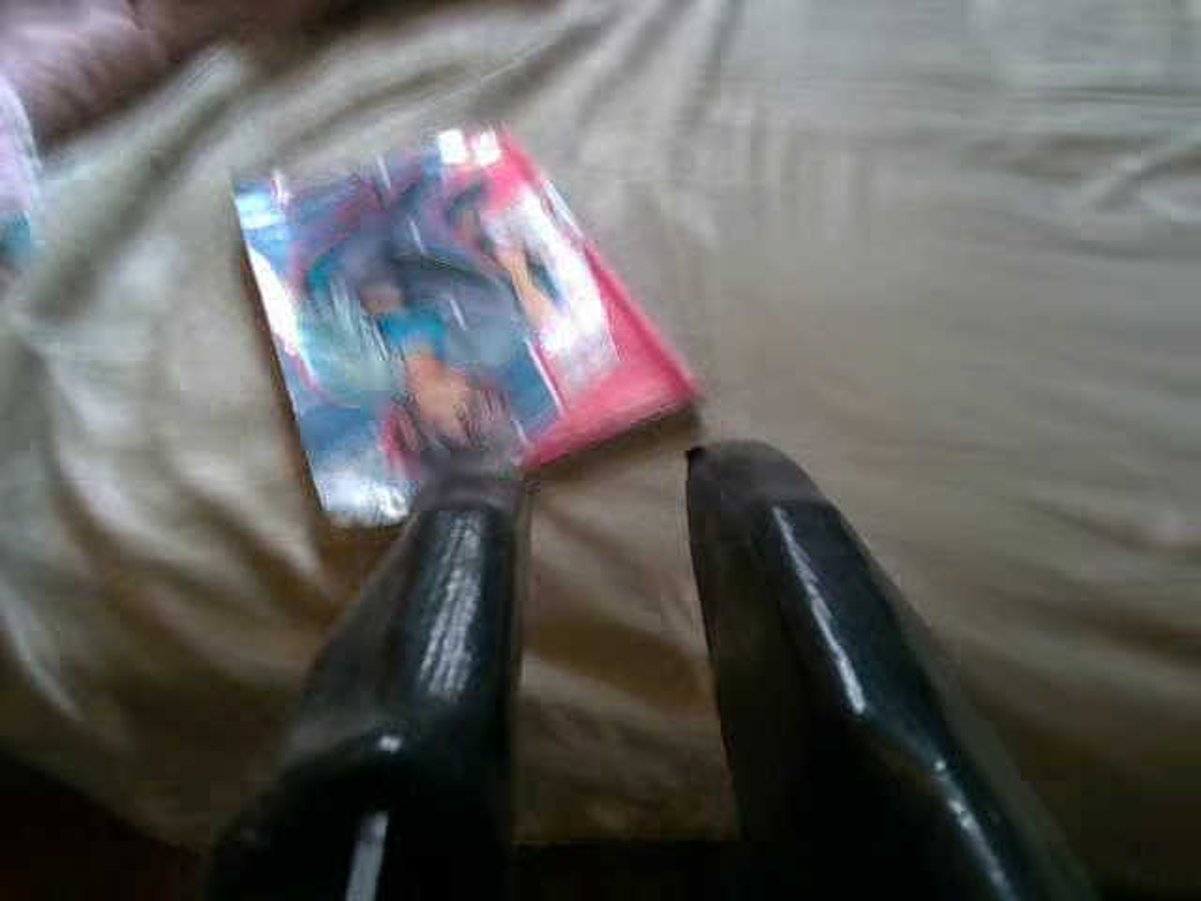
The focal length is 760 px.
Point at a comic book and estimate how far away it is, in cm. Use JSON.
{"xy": [447, 320], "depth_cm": 32.1}
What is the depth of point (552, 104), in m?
0.429
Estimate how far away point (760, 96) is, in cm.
43.1
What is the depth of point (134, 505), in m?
0.288
